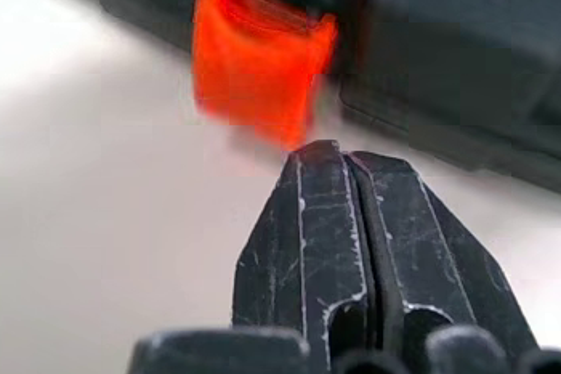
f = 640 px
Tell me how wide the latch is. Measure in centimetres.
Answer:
My estimate is 2.9 cm.
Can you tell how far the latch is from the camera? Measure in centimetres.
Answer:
Around 12.8 cm.
